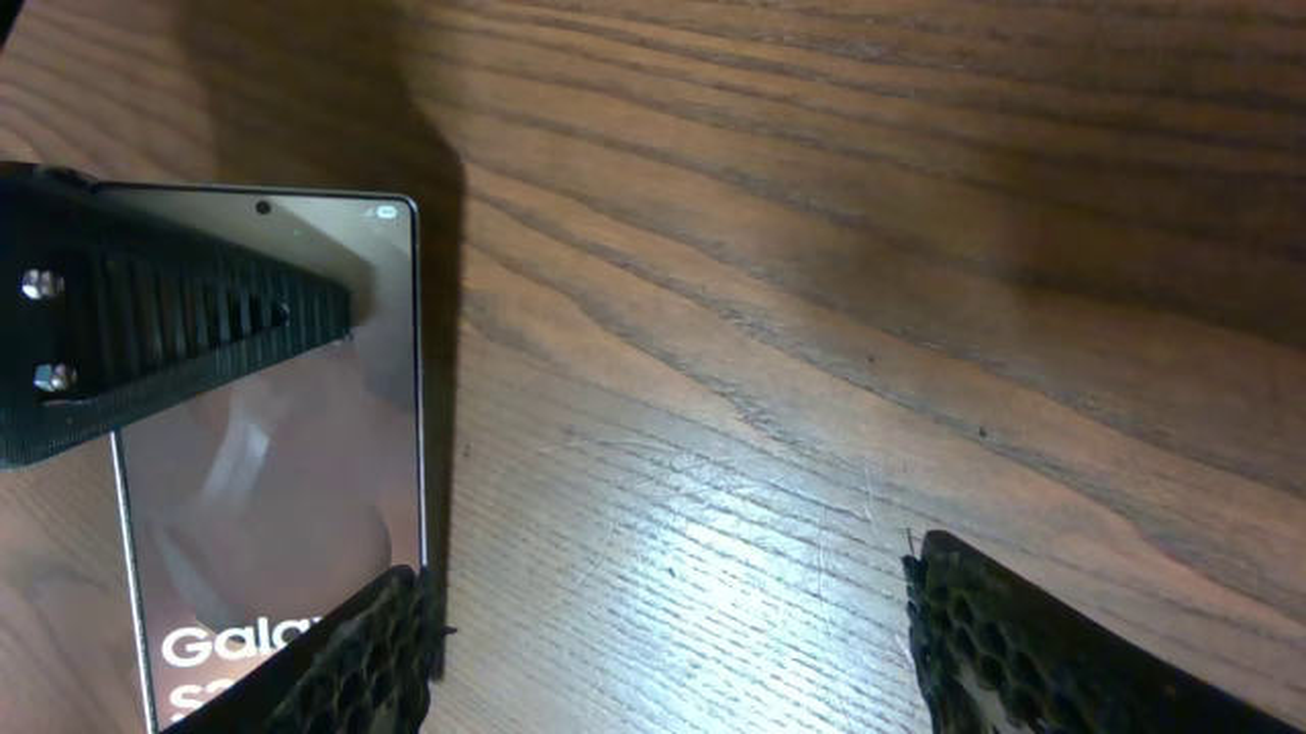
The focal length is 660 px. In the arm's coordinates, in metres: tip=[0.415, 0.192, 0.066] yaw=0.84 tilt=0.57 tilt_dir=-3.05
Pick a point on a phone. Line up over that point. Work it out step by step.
Phone: pixel (270, 472)
Going straight down, the gripper lands at: (777, 495)
Offset right in the image ≈ -0.137 m
Offset up in the image ≈ -0.001 m
Image right, in the arm's axes = (cos(yaw), sin(yaw)) = (cos(0.84), sin(0.84)) = (0.667, 0.745)
Image up, in the arm's axes = (-sin(yaw), cos(yaw)) = (-0.745, 0.667)
Move = offset right * image right + offset up * image up = -0.137 * (0.667, 0.745) + (-0.001) * (-0.745, 0.667) = (-0.091, -0.103) m
Goal = tip + move = (0.415, 0.192) + (-0.091, -0.103) = (0.324, 0.089) m
Length of the move = sqrt((-0.091)^2 + (-0.103)^2) = 0.137 m
Lined up to begin with (within 0.02 m)? 0.137 >= 0.02, so no
